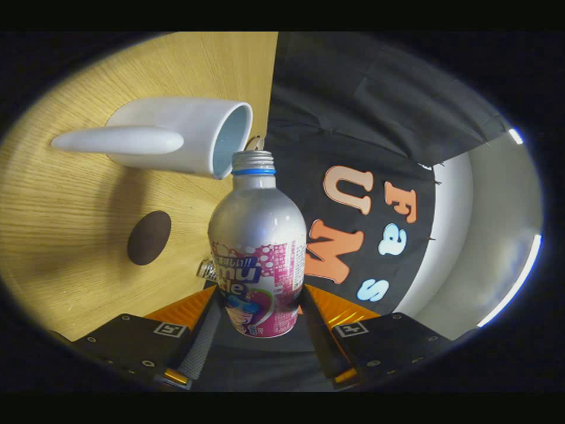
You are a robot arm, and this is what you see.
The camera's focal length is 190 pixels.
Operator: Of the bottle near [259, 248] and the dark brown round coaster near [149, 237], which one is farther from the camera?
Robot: The more distant is the dark brown round coaster.
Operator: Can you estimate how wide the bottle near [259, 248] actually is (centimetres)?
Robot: 5.9 centimetres, roughly.
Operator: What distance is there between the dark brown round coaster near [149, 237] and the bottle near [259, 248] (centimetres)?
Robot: My estimate is 24.0 centimetres.
